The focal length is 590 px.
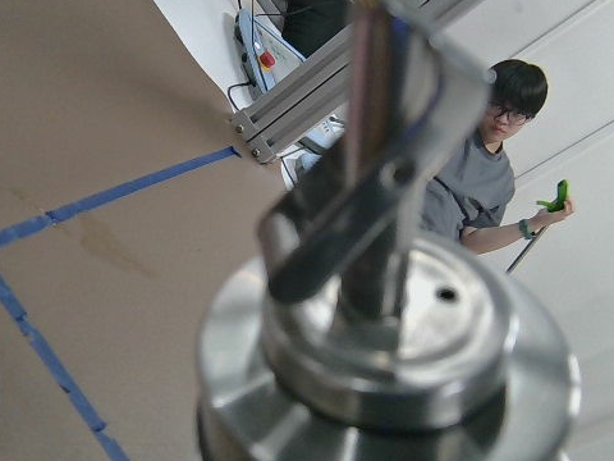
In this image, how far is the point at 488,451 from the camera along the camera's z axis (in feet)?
0.429

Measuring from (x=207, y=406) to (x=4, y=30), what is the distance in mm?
431

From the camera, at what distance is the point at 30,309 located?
1.141 feet

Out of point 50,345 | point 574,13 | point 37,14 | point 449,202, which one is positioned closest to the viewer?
point 50,345

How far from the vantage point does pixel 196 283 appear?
19.02 inches

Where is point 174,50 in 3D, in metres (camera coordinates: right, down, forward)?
(-0.150, -0.204, 0.664)

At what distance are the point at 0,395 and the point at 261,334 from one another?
224 millimetres

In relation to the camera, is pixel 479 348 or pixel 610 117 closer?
pixel 479 348

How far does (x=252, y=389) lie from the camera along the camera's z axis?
0.461 feet

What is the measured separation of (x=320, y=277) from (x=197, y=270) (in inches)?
14.64

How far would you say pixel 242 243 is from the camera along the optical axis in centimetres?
56.9

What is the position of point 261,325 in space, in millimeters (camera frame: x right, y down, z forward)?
(-12, 24, 151)

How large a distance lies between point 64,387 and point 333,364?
0.851 feet

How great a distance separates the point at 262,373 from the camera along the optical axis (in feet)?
0.472

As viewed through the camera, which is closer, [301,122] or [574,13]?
[301,122]

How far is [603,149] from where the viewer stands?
230.8cm

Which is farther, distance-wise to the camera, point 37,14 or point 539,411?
point 37,14

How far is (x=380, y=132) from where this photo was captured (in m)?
0.123

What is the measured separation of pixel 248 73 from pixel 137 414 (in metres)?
0.800

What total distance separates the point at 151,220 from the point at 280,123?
226 mm

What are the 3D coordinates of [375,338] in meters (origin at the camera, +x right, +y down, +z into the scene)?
(0.016, 0.025, 0.139)

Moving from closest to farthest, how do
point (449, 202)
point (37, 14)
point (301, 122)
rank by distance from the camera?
point (37, 14) < point (301, 122) < point (449, 202)

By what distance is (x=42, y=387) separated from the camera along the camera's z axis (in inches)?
12.94
